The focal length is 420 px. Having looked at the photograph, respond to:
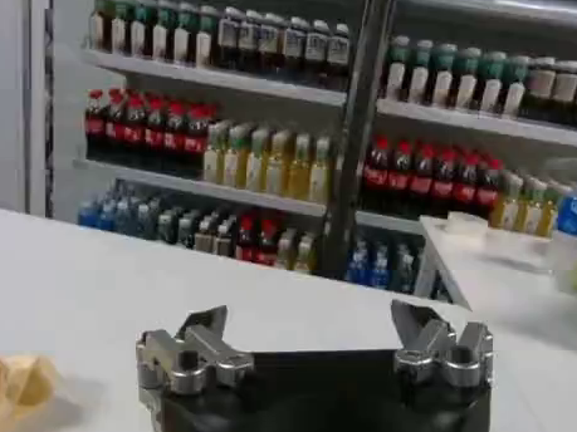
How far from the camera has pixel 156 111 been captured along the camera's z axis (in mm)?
1410

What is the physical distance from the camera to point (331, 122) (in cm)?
164.8

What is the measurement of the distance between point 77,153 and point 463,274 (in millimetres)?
1310

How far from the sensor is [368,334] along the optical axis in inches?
19.37

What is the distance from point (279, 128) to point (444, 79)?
636 mm

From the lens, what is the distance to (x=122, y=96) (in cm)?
149.7

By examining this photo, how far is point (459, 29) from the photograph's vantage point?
4.725ft

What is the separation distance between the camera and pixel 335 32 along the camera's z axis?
1308mm

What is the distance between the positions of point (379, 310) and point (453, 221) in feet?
1.89

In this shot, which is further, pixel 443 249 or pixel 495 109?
pixel 495 109

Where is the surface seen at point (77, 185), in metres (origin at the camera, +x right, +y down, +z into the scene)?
(-0.898, -0.130, 1.798)

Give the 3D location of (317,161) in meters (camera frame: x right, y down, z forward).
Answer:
(0.095, -0.176, 1.356)

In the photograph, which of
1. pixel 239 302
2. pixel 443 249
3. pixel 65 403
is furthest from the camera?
pixel 443 249

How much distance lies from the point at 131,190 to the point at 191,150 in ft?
1.44

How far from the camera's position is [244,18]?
1.32 metres

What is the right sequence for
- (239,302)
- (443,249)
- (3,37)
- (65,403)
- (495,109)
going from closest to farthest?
1. (65,403)
2. (239,302)
3. (443,249)
4. (495,109)
5. (3,37)

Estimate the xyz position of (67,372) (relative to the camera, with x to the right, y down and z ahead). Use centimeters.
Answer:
(-18.8, 13.3, 35.3)

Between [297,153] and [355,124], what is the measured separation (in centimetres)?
24.1

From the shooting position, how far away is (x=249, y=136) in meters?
1.42

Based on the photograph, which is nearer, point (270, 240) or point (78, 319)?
point (78, 319)

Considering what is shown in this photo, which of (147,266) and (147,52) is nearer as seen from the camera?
(147,266)

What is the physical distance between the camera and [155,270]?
567 mm

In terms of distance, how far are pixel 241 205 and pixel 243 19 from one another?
2.123ft
